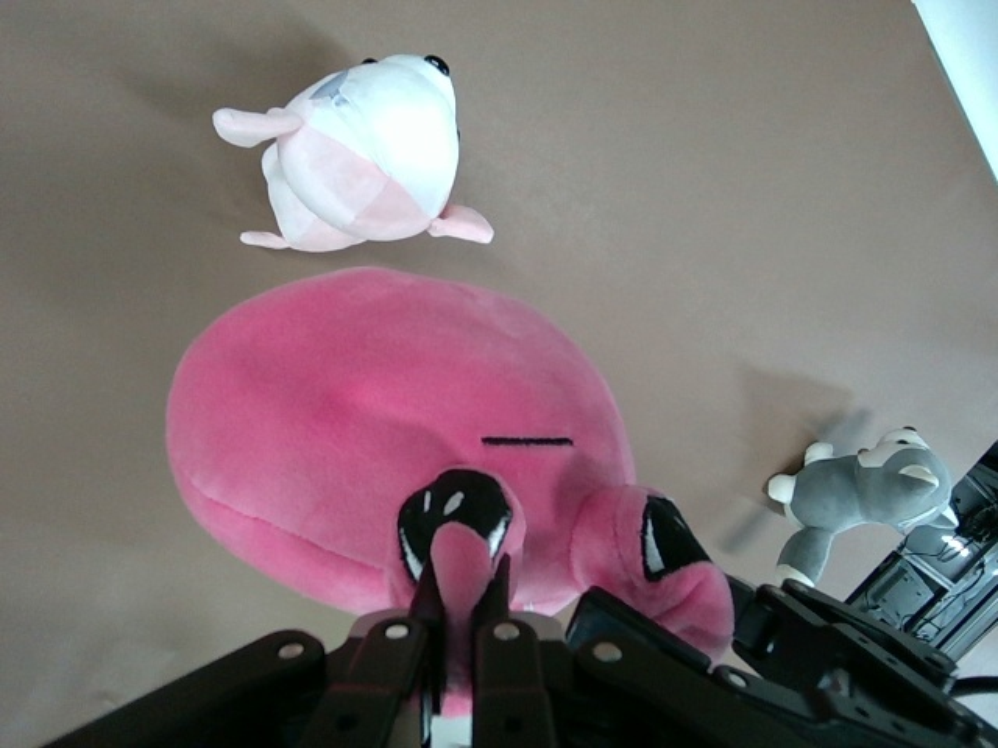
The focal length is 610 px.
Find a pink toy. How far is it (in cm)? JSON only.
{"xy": [371, 421], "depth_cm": 19.6}
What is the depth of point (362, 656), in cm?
11.0
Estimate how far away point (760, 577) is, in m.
0.948
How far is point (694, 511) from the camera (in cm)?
81.3
